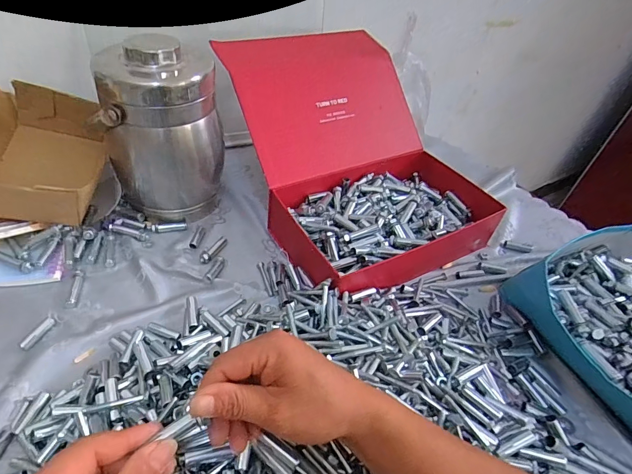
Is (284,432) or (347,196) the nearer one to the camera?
(284,432)

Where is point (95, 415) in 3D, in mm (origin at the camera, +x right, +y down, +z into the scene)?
(-200, 161, 324)

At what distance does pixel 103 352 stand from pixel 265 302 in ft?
0.625

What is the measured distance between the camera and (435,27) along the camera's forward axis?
1068mm

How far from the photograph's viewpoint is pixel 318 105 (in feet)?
1.911

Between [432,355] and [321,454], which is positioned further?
[432,355]

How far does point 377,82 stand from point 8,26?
546 millimetres

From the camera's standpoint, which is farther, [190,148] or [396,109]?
[396,109]

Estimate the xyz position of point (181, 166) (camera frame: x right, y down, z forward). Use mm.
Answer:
(-192, -100, 519)

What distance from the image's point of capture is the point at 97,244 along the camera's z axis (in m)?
0.497

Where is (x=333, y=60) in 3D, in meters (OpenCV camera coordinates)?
(0.028, -0.297, 0.629)

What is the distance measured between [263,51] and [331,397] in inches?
20.42

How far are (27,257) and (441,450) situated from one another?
20.10 inches

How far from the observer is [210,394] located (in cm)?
25.2

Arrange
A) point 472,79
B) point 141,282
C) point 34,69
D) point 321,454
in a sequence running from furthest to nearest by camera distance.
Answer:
point 472,79, point 34,69, point 141,282, point 321,454

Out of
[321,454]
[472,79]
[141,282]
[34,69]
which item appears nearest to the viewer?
[321,454]

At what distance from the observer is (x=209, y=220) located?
576mm

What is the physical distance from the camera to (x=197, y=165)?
52.9 centimetres

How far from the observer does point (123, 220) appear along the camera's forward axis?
532mm

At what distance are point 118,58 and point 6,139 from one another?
0.240 m

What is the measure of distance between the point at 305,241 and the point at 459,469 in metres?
0.282

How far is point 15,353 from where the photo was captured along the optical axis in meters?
0.383

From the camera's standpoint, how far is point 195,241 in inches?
20.81
